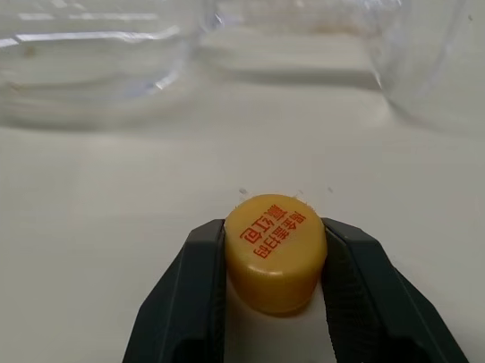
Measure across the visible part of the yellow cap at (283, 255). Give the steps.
True size ≈ 2.4 cm
Endpoints: (226, 255), (326, 255)
Size in the image = 326 − 226 = 100 px
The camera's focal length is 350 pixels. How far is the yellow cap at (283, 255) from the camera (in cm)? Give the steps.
Distance from the camera = focal length × true size ÷ size in the image = 350 × 2.4 ÷ 100 = 8.4 cm
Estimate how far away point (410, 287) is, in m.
0.067
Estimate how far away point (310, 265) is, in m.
0.082
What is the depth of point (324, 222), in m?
0.094
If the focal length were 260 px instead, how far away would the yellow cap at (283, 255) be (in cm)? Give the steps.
Distance from the camera = focal length × true size ÷ size in the image = 260 × 2.4 ÷ 100 = 6.2 cm
